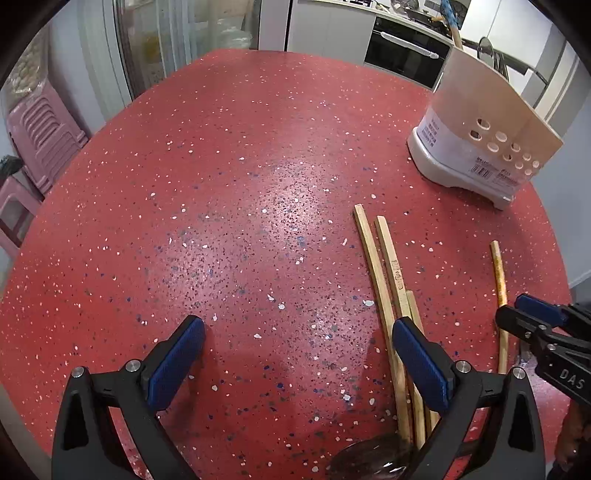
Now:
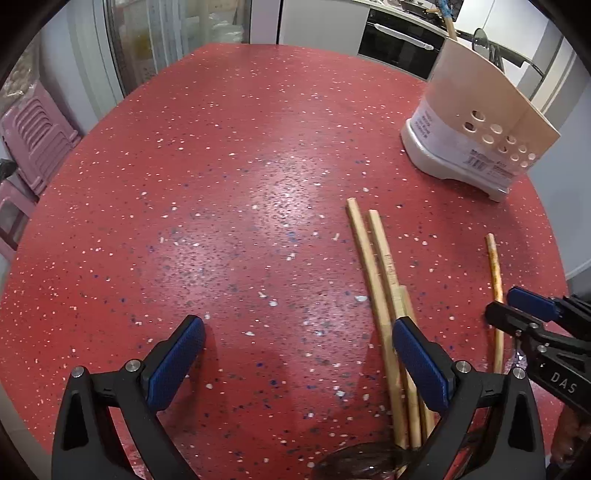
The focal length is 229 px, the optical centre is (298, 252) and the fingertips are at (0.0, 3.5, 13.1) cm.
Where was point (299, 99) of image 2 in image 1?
[307, 106]
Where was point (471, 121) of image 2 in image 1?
[477, 129]
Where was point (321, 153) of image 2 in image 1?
[329, 160]
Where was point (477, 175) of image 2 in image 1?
[482, 184]
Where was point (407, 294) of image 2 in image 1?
[413, 299]
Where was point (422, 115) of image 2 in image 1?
[428, 123]
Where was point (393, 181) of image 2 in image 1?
[400, 189]
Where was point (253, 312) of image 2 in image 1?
[261, 314]
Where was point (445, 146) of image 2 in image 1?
[451, 154]
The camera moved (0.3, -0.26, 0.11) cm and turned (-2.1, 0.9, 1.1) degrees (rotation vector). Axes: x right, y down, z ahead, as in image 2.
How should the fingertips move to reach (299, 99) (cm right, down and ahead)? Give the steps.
In image 1: (307, 106)
Lens distortion: too large to triangulate
Estimated depth ≈ 21.9 cm
Right of the camera ≈ 0.1 cm
Down from the camera ≈ -17.4 cm
Offset = (right, down, depth) − fingertips = (0.1, -17.4, 21.9) − (0.0, 3.5, 13.1) = (0.1, -20.9, 8.8) cm
Is that point where the fingertips would close? no
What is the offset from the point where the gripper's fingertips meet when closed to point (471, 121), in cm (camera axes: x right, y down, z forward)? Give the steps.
In image 1: (477, 129)
Lens distortion: too large to triangulate
Estimated depth ≈ 12.3 cm
Right of the camera ≈ 14.2 cm
Down from the camera ≈ -10.7 cm
Offset = (right, down, depth) − fingertips = (14.2, -10.7, 12.3) − (0.0, 3.5, 13.1) = (14.2, -14.2, -0.8) cm
Is that point where the fingertips would close? no
